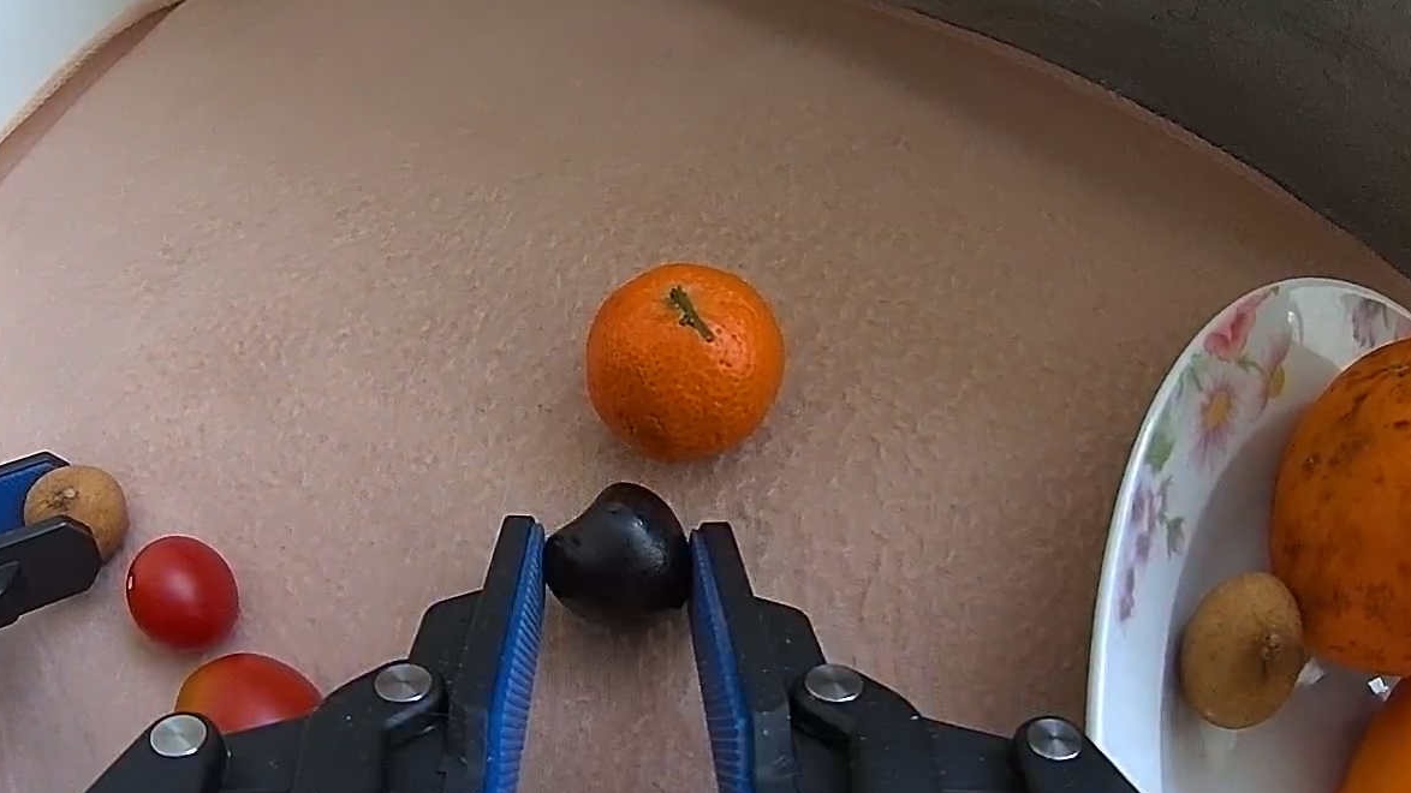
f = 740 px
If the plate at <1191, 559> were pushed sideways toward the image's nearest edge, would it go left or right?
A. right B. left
A. right
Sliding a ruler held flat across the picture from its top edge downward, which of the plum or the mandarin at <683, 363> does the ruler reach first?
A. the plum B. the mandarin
B. the mandarin
